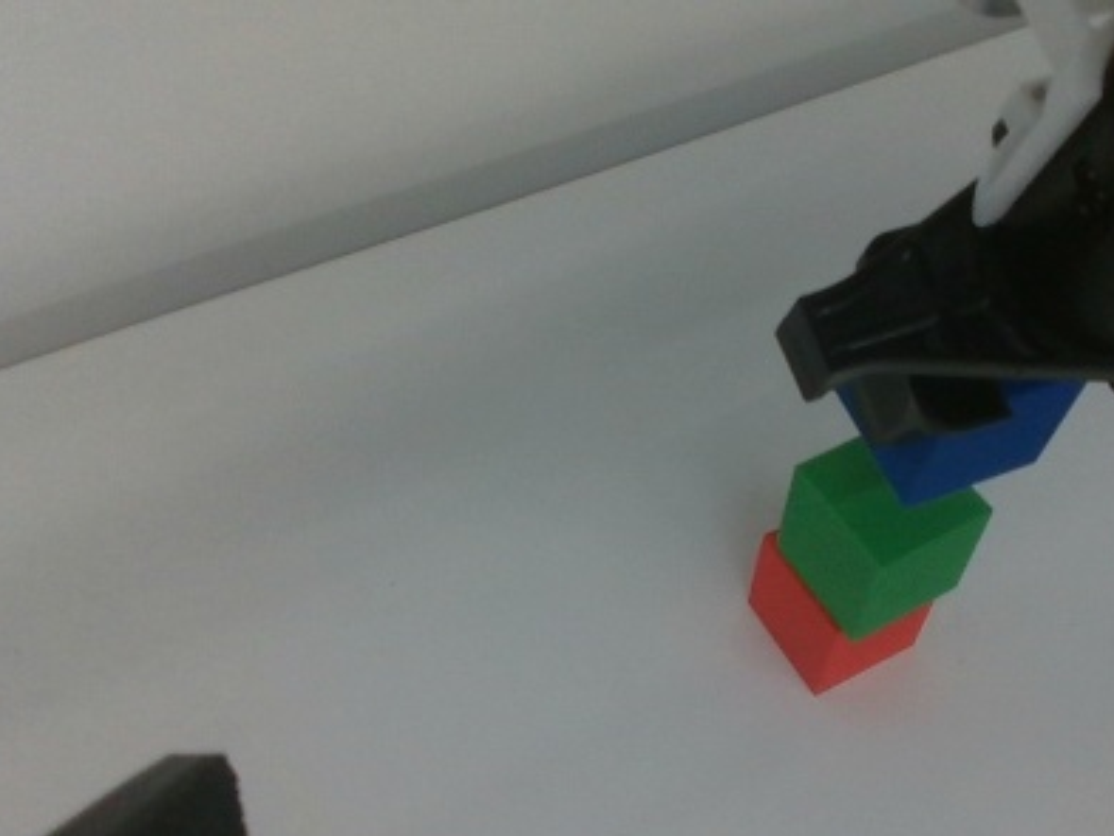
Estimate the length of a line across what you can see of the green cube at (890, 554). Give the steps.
True size ≈ 6.5 cm
Edge pixels: (786, 507), (954, 583)
Apparent size = √((954 − 786)² + (583 − 507)²) = 184 px
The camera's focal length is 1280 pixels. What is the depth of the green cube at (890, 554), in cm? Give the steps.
Depth = focal length × true size / apparent size = 1280 × 6.5 / 184 = 45.2 cm
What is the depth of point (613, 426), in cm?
56.8
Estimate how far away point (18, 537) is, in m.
0.504
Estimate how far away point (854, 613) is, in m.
0.447
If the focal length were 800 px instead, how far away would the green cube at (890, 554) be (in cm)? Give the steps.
Depth = focal length × true size / apparent size = 800 × 6.5 / 184 = 28.3 cm
